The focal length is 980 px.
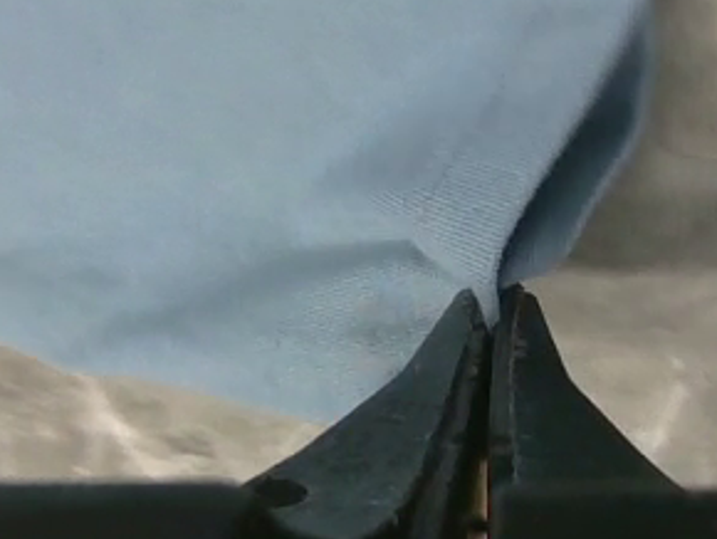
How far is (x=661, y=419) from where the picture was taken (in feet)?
0.598

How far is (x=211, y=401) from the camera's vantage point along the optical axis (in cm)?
23.6

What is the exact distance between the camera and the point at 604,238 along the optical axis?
16.6 centimetres

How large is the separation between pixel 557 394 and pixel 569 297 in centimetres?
7.9

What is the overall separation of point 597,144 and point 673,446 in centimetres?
6.7

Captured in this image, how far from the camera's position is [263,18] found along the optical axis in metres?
0.171

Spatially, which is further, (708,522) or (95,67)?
(95,67)

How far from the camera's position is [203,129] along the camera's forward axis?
0.191m

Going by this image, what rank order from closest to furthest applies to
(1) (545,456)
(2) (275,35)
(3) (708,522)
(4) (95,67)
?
(3) (708,522) → (1) (545,456) → (2) (275,35) → (4) (95,67)

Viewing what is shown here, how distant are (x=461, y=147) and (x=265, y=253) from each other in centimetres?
5.2

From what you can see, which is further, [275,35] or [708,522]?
[275,35]

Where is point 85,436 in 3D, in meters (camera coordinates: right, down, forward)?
(-0.068, 0.042, 0.265)

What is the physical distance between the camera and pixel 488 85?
158 millimetres

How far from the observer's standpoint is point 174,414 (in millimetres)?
245

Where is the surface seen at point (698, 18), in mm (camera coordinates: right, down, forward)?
(51, -38, 138)

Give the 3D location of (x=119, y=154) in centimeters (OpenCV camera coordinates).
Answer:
(-4.6, -2.3, 20.3)

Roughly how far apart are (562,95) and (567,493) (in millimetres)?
125

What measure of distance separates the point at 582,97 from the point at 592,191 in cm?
1.7

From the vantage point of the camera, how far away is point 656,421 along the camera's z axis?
0.183m

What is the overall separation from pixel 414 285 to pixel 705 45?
0.072 m

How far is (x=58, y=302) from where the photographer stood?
9.32 inches

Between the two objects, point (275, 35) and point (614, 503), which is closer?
point (614, 503)

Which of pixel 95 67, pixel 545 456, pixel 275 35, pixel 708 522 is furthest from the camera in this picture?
pixel 95 67
